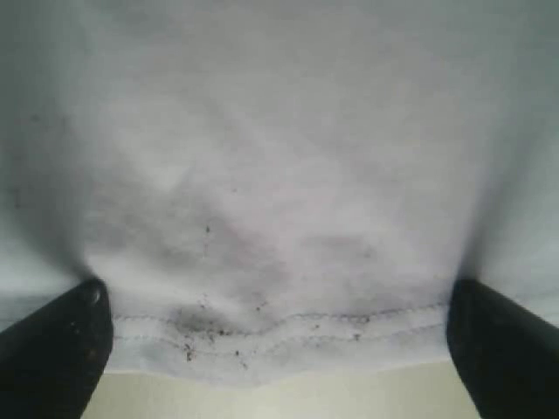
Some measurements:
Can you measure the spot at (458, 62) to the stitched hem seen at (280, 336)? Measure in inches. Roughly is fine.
3

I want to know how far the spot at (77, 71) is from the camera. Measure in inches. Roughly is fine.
4

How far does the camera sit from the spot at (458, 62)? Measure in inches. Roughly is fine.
4

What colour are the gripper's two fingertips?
They are black.

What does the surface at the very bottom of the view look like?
It looks like a plain, pale beige surface.

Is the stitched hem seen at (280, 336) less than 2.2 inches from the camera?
No

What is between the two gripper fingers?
A piece of pale, dark-speckled fabric is between them.

